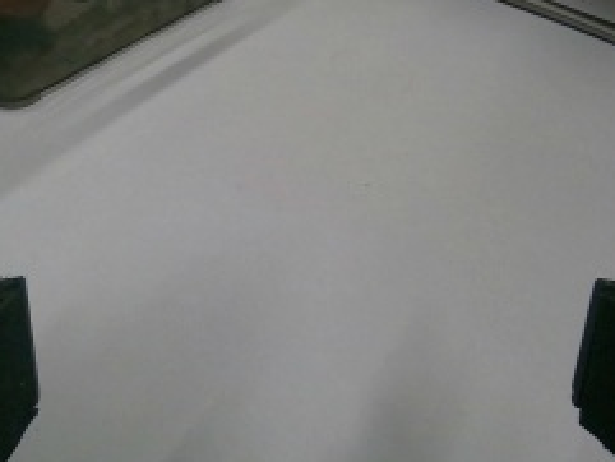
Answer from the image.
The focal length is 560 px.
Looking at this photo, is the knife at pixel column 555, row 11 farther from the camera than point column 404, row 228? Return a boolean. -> true
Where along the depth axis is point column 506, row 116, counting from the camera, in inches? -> about 10.4 in
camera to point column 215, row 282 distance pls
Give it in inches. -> about 6.5 in
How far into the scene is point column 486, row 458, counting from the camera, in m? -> about 0.143 m
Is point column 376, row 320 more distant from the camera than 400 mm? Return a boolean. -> false
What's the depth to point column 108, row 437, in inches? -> about 5.0 in
